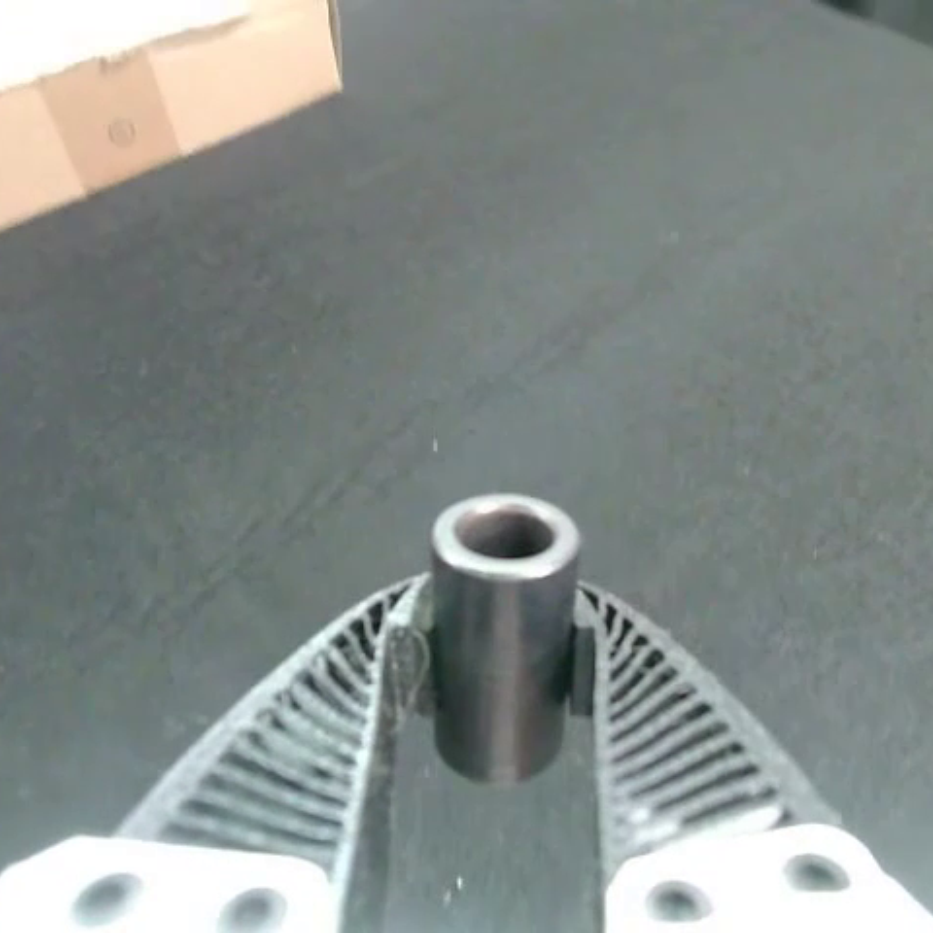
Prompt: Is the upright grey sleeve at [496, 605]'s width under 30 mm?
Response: yes

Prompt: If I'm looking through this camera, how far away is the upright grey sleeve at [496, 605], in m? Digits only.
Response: 0.112

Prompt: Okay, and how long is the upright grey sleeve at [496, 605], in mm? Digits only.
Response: 41

